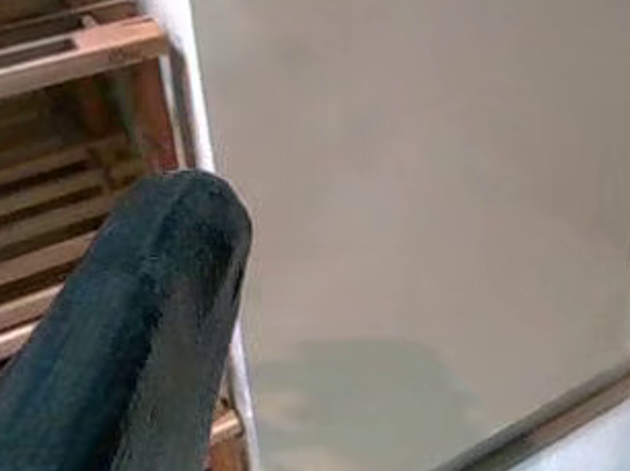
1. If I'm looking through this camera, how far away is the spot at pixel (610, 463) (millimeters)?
About 1016 mm
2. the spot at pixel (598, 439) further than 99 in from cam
No
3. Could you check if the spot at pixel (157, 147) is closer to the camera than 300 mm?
No
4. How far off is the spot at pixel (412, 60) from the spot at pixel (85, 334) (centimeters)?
About 48.9 cm
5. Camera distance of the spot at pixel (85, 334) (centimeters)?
About 6.8 cm
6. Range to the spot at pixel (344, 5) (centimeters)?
About 48.7 cm
